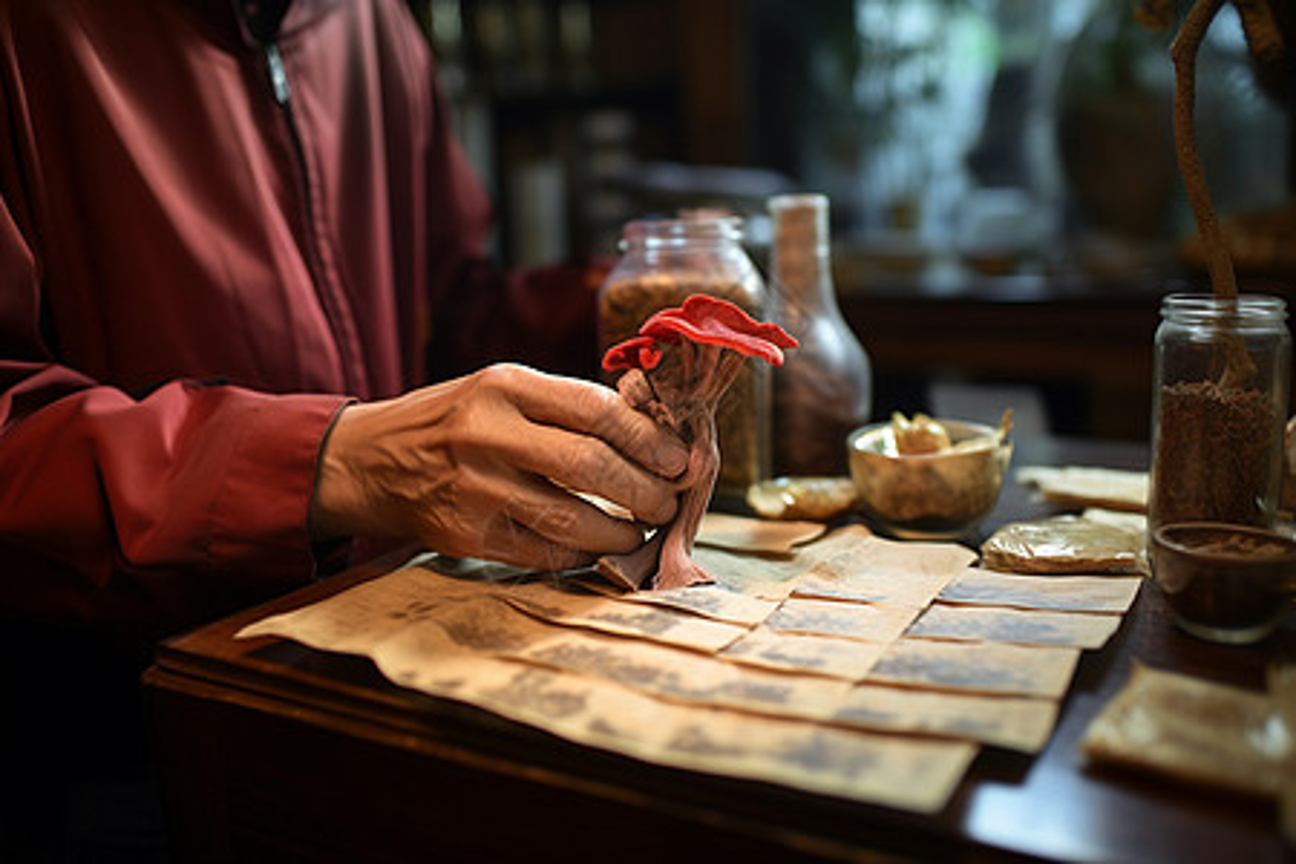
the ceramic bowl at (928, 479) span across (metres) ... 0.069
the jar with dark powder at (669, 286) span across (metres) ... 0.085
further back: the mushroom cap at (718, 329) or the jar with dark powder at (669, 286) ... jar with dark powder
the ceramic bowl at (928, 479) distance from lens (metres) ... 0.697
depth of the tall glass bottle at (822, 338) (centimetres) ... 79.3
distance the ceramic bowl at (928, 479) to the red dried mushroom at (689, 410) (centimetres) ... 13.1
